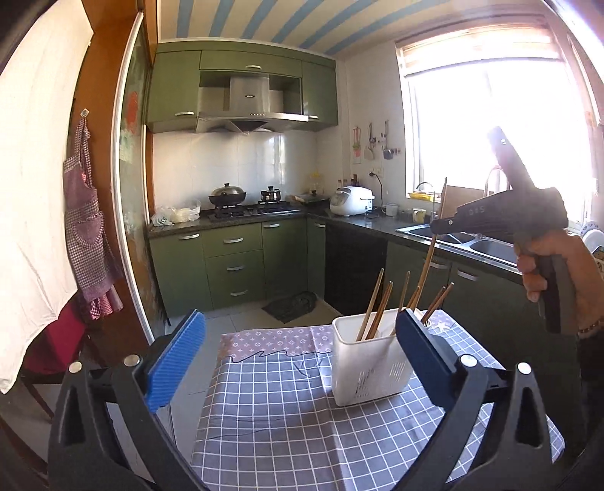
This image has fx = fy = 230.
What is the true 3D distance from the surface at <398, 114> to the surface at <205, 416>?
A: 2.1 m B: 3.8 m
Answer: A
How far is the surface at <357, 248> beyond the surface at <205, 416> as seen from the camera?
A: 1.1 m B: 0.7 m
Answer: A
Could you estimate how far the surface at <146, 223> is from the camera?
A: 1.0 m B: 1.5 m
Answer: B
Need depth of the surface at <398, 114> from the camera.
A: 2.5 m B: 1.5 m
Answer: B
camera to the surface at <456, 158> distance pls
A: 1.9 m B: 1.3 m
Answer: B
At what distance from the camera does the surface at <389, 81> appear?
A: 3.1 m B: 1.5 m
Answer: B
how far away is the surface at <108, 231> from the camera in this shot
A: 3.7 m B: 2.2 m C: 1.4 m D: 0.8 m
Answer: D
How far is the surface at <108, 231> to the surface at <357, 248>?
A: 2.0 m B: 2.8 m C: 1.4 m
Answer: C
